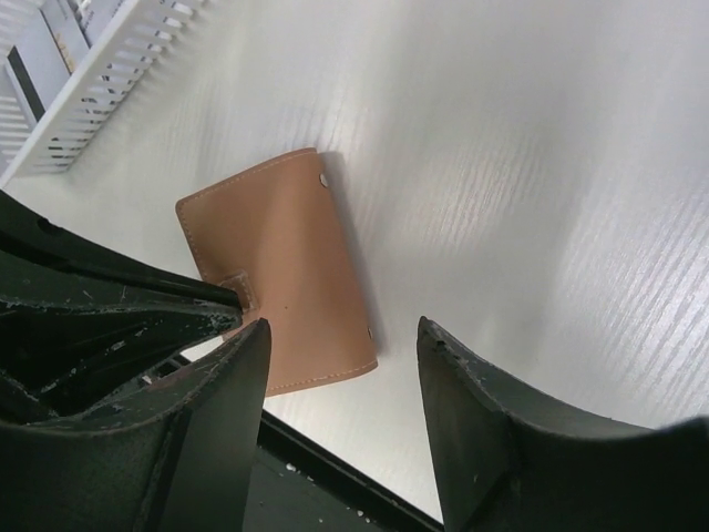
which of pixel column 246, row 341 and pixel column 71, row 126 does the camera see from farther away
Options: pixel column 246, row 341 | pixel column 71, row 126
pixel column 71, row 126
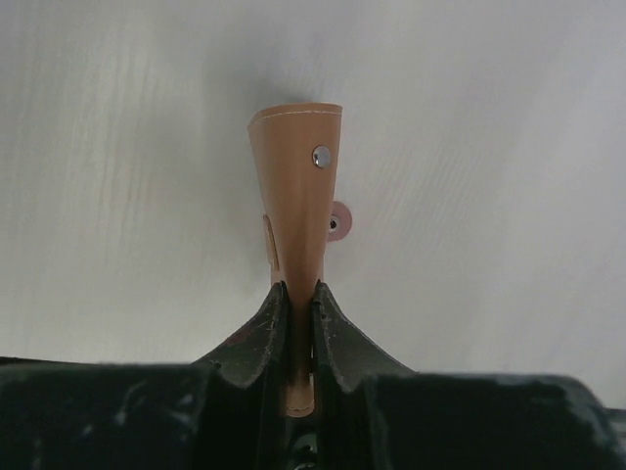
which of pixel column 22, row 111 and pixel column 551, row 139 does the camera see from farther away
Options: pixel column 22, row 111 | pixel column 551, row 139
pixel column 551, row 139
